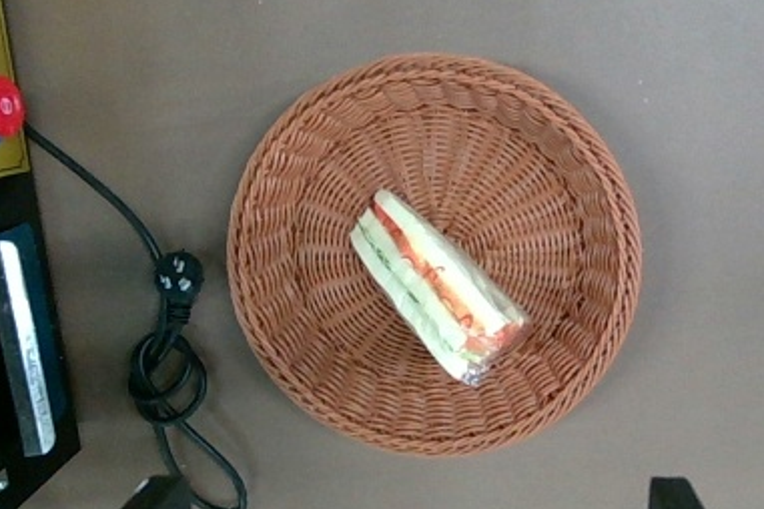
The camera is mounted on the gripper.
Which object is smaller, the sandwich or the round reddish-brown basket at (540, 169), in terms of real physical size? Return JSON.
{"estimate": "sandwich"}
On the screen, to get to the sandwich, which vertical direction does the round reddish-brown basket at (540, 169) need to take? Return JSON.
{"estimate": "down"}
